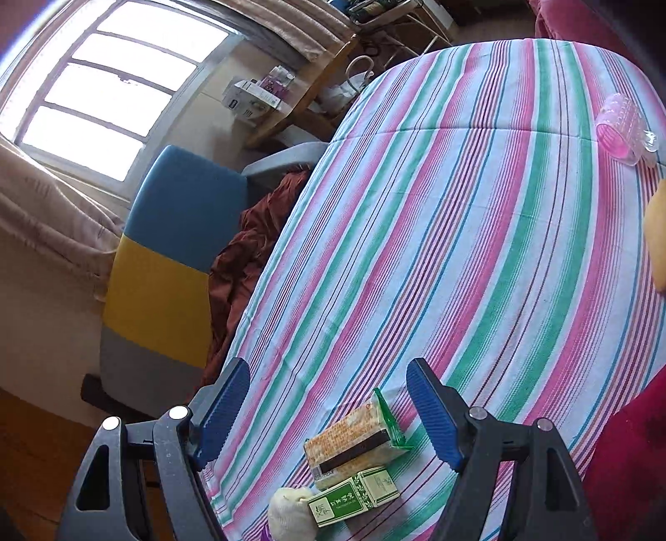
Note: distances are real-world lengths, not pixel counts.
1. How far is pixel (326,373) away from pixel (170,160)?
approximately 0.915 meters
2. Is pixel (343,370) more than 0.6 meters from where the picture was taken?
no
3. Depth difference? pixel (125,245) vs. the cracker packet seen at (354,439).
approximately 0.549 meters
